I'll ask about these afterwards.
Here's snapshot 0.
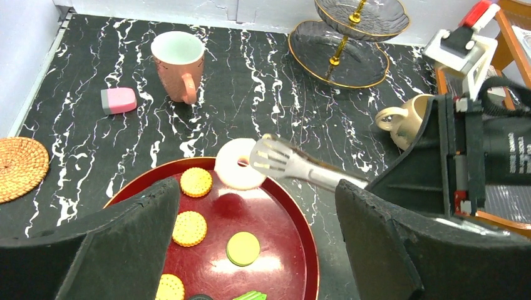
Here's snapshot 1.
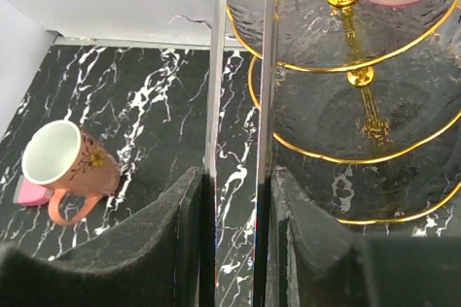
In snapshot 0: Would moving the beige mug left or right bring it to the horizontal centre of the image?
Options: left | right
right
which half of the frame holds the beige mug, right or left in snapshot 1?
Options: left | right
left
